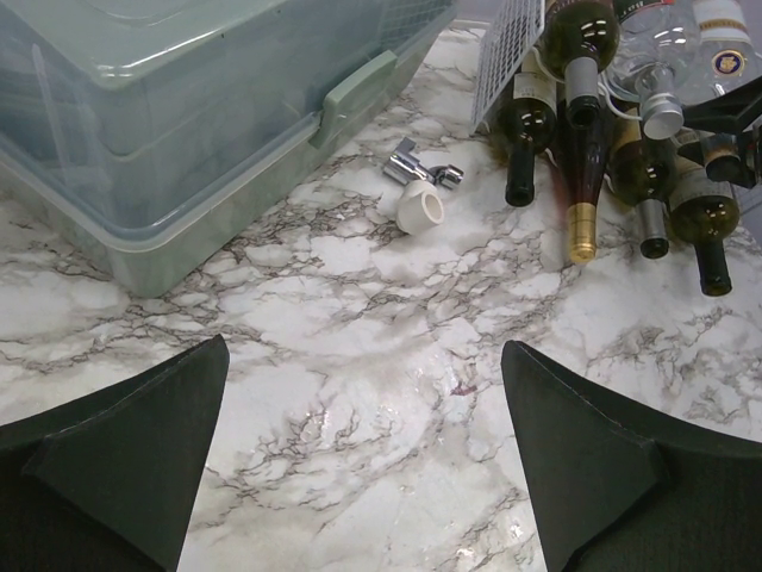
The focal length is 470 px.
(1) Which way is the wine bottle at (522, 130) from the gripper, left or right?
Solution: right
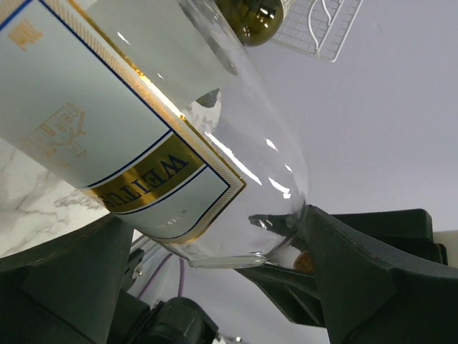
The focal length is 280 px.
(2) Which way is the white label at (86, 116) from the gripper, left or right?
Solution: left
